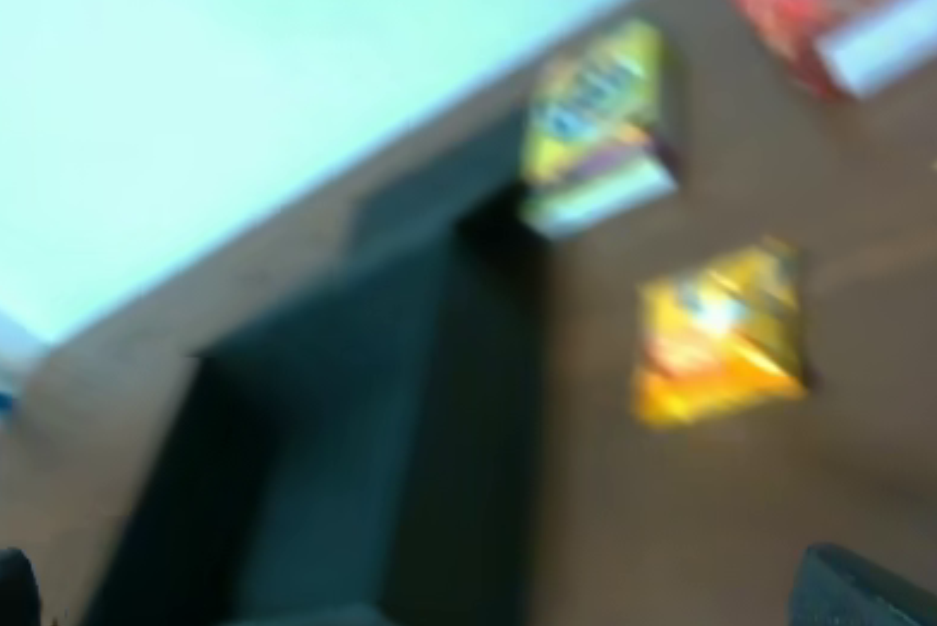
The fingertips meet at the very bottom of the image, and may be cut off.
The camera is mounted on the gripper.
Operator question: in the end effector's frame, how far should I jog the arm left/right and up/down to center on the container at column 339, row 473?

It's 0.037 m to the left and 0.183 m down.

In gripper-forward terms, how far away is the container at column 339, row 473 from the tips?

0.286 m from the fingertips.

